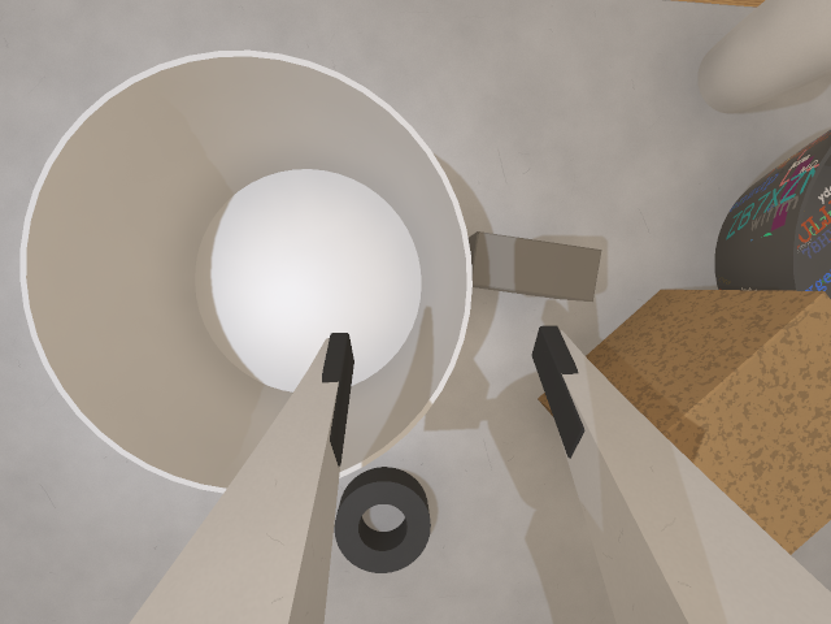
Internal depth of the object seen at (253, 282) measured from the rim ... 9.5 cm
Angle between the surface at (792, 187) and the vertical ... 13°
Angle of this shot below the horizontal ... 85°
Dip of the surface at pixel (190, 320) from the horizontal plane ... 78°
